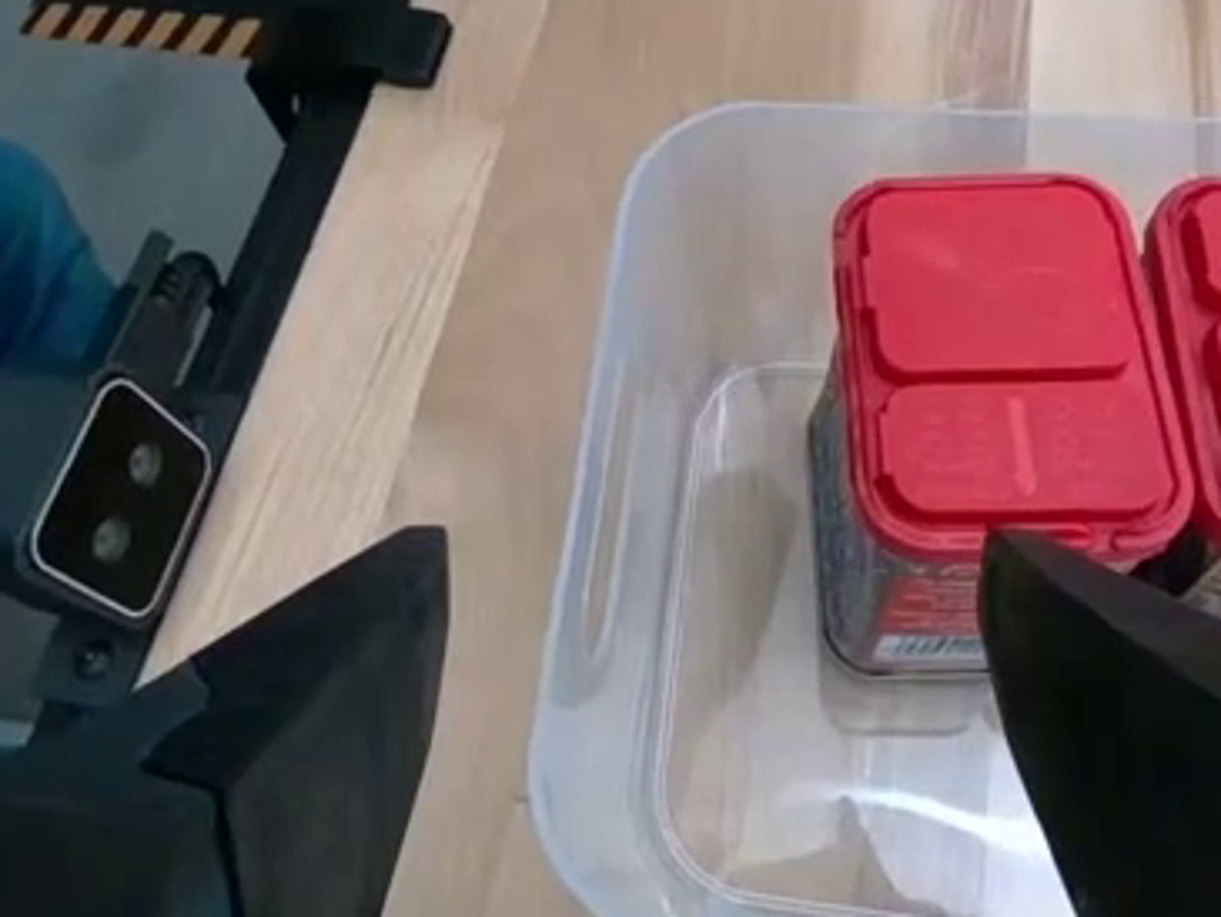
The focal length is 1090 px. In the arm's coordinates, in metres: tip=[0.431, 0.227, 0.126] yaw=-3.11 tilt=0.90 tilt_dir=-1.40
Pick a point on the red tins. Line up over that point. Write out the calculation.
Red tins: pixel (998, 409)
Spot straight below the gripper: (776, 789)
Offset right in the image ≈ 0.038 m
Offset up in the image ≈ 0.037 m
Image right, in the arm's axes = (cos(yaw), sin(yaw)) = (cos(-3.11), sin(-3.11)) = (-1.000, -0.032)
Image up, in the arm's axes = (-sin(yaw), cos(yaw)) = (0.032, -1.000)
Move = offset right · image right + offset up · image up = 0.038 · (-1.000, -0.032) + 0.037 · (0.032, -1.000) = (-0.037, -0.038) m
Target = tip + move = (0.431, 0.227) + (-0.037, -0.038) = (0.394, 0.189) m
Distance to move = √((-0.037)² + (-0.038)²) = 0.053 m
Lined up to begin with (within 0.02 m)? 0.053 ≥ 0.02, so no
